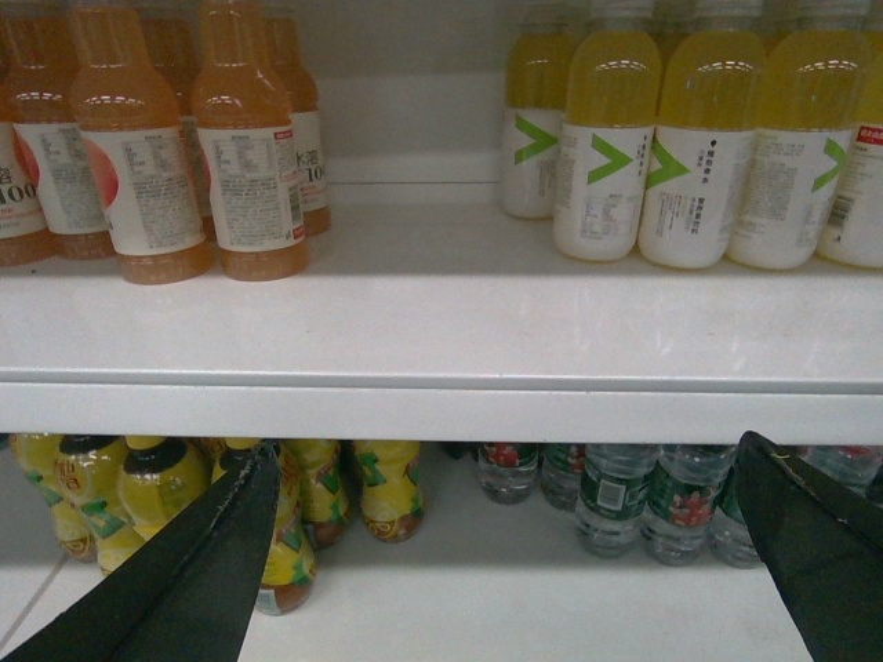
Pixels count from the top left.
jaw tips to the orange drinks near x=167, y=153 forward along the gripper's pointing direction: 31.1cm
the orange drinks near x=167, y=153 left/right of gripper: left
